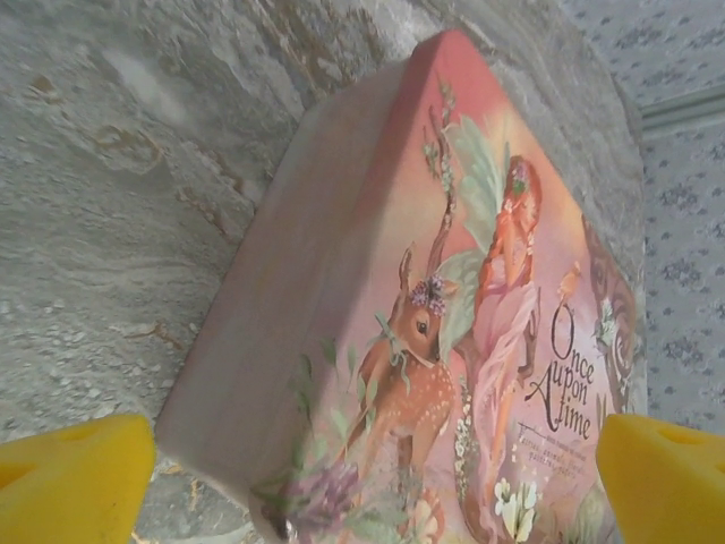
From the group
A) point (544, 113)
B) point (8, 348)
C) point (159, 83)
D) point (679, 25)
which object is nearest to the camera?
point (8, 348)

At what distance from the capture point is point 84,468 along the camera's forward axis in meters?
0.07

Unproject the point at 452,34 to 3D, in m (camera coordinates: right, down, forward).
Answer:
(0.031, -0.086, 0.159)

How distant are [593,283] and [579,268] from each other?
0.02m

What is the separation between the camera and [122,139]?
0.16 metres

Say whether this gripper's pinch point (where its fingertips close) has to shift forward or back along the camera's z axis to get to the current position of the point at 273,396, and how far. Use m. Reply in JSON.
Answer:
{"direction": "forward", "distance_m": 0.028}

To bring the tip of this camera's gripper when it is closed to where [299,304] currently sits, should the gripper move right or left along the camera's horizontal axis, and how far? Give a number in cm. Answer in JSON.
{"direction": "left", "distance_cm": 2.2}

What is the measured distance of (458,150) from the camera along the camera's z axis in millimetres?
158

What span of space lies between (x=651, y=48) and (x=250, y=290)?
0.63 m

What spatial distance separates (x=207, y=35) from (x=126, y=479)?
172mm

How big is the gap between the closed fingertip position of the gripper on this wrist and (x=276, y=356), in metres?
0.05

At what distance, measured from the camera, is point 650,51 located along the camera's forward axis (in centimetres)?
56.0

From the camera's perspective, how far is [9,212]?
136mm

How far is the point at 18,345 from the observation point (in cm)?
13.6

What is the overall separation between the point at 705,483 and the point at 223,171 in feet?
0.59

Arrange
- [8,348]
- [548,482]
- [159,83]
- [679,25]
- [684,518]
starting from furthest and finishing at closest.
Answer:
[679,25] > [548,482] > [159,83] > [8,348] > [684,518]

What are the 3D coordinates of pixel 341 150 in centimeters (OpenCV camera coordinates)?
(-1.0, -4.6, 16.6)

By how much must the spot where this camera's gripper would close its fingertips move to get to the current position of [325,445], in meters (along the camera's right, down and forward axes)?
(-0.012, 0.008, 0.017)

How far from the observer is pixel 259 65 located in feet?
0.66

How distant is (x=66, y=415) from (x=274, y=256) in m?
0.09

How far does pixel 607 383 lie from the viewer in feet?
0.83

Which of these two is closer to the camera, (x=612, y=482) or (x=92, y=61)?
(x=612, y=482)

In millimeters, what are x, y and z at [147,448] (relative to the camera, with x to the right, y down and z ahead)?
(-46, 37, 93)

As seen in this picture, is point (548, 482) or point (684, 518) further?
point (548, 482)

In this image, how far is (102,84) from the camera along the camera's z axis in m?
0.16

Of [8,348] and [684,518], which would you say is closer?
[684,518]

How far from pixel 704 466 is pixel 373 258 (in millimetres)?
83
